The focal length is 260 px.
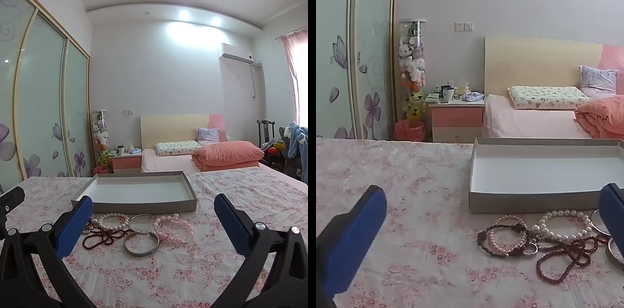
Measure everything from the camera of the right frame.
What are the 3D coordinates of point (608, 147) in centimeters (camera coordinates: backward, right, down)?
(-50.3, 30.1, -0.7)

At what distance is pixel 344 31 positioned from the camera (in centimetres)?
132.2

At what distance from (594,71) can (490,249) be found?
2.315 metres

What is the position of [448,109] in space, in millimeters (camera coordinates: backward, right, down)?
(-2093, -179, -364)

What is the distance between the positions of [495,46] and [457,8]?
506 mm

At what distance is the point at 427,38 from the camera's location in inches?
86.19

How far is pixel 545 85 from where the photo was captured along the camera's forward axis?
7.452 feet

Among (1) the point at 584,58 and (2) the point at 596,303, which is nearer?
(2) the point at 596,303

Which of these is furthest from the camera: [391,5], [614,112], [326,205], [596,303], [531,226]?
[391,5]

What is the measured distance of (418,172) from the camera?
0.455 m

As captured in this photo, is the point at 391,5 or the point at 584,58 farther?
the point at 584,58

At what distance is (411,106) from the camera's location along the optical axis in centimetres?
221.2

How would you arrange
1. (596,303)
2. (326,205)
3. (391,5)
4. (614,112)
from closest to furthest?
(596,303)
(326,205)
(614,112)
(391,5)

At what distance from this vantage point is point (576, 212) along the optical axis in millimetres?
333

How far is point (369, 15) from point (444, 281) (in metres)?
1.912

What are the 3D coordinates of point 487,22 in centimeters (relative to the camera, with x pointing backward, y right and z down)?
(-212.7, 14.8, -120.0)

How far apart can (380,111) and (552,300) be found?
6.838ft

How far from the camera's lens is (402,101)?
229.3 cm

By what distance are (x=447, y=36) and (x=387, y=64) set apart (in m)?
0.620

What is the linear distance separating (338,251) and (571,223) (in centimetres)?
30.9

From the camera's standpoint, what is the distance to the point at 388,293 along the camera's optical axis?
0.219 meters

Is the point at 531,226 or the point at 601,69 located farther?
the point at 601,69

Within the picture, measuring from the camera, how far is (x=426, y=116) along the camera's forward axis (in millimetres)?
2241
